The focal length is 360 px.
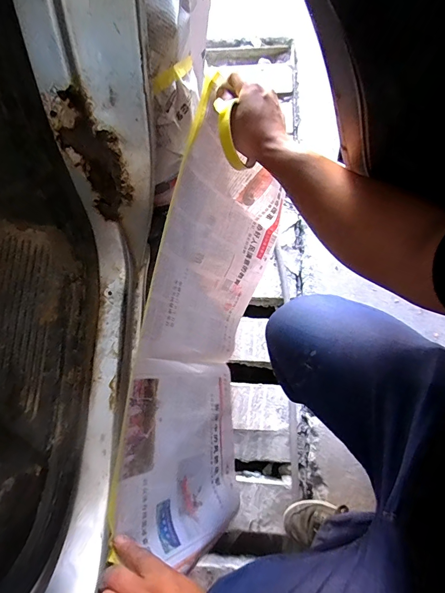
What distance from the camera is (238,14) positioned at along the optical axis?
3.678 ft

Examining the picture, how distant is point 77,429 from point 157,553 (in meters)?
0.18

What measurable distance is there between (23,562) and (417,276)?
45.5 centimetres

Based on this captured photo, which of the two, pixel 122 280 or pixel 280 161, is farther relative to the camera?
pixel 122 280

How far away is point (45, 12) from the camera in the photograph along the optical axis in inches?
11.82

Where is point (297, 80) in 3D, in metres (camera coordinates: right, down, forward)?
(0.221, -0.638, 1.051)

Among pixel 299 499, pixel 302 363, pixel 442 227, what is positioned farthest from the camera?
pixel 299 499

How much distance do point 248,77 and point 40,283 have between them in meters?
0.99

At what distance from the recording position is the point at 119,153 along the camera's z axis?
1.237 feet

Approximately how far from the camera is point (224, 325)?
24.81 inches

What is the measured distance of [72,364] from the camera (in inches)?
16.68

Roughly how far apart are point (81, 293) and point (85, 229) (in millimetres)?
81

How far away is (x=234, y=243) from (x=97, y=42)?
32.4 cm

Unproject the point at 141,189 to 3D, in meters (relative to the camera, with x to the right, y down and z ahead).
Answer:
(-0.094, -0.124, 0.412)

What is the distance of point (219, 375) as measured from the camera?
24.55 inches

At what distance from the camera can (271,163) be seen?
1.390ft

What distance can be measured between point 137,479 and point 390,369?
34.7cm

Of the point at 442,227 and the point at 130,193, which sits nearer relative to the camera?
the point at 442,227

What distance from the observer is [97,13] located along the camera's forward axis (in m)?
0.30

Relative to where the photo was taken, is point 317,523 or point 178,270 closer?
point 178,270

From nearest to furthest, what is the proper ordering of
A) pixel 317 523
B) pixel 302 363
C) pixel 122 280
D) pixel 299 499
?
pixel 122 280
pixel 302 363
pixel 317 523
pixel 299 499

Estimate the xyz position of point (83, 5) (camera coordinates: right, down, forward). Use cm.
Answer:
(-11.8, -24.7, 30.2)

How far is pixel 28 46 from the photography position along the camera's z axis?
0.31 m
